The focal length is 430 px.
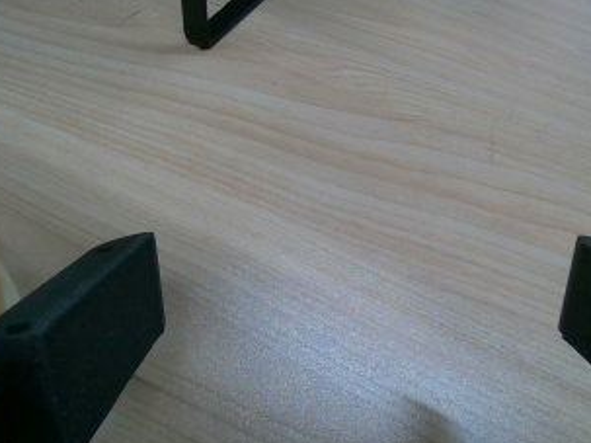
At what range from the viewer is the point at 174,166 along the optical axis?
0.737ft

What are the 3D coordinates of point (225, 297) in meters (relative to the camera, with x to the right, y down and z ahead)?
(-0.029, 0.032, 0.178)

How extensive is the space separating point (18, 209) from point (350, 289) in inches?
6.00

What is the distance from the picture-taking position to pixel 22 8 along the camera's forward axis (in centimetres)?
29.7

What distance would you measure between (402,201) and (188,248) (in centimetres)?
11.1

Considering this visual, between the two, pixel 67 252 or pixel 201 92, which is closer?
pixel 67 252

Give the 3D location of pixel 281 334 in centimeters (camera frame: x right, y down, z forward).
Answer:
(-0.5, 4.5, 17.1)

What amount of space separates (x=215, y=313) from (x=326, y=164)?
10.4 centimetres

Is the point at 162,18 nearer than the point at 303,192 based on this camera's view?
No

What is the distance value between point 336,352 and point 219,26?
0.802 feet

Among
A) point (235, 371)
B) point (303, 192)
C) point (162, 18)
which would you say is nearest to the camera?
point (235, 371)

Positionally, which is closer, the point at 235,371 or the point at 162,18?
the point at 235,371

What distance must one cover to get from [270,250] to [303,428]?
77mm

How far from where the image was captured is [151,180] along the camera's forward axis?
0.713ft

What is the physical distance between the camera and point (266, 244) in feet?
0.648

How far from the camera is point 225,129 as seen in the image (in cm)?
24.7

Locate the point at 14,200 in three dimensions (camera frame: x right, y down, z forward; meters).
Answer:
(-0.127, -0.010, 0.201)

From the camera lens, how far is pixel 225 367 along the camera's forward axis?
16.0cm

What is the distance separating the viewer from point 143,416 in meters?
0.149

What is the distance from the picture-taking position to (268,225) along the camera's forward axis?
0.207 metres

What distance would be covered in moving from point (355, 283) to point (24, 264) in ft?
0.454

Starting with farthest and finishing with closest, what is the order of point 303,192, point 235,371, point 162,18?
1. point 162,18
2. point 303,192
3. point 235,371

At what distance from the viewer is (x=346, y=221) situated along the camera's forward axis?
21.2cm
